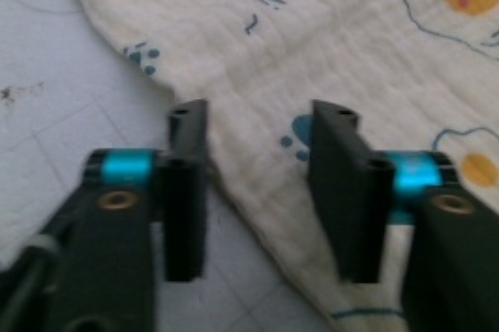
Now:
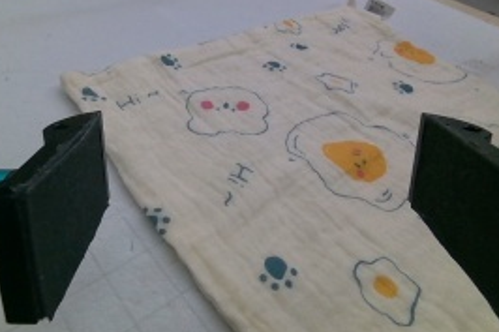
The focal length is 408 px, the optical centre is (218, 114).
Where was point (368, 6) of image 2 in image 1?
out of view
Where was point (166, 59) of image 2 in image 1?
out of view
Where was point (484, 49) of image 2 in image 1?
out of view
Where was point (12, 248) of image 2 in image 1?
on the gripper
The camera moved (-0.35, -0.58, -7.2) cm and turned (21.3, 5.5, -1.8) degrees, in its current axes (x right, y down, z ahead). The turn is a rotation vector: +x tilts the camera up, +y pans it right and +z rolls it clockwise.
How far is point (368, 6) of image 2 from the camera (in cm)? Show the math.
In image 1: out of view, so can't triangulate
Depth ≈ 41.7 cm
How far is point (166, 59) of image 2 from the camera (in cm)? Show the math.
In image 1: out of view, so can't triangulate
Depth ≈ 29.2 cm
